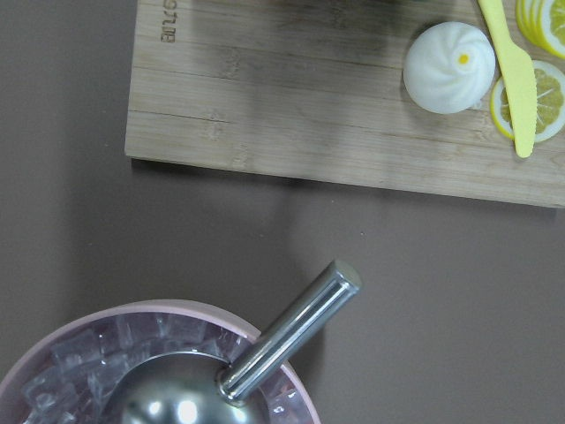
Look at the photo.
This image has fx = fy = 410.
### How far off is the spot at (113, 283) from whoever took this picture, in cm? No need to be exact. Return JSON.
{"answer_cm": 32}

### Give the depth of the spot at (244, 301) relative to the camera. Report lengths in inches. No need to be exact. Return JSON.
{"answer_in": 13}

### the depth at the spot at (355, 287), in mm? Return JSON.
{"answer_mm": 189}

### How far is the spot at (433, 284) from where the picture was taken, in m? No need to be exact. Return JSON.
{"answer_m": 0.32}

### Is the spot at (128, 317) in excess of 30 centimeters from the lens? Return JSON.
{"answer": false}

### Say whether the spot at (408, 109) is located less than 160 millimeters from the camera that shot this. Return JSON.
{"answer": false}

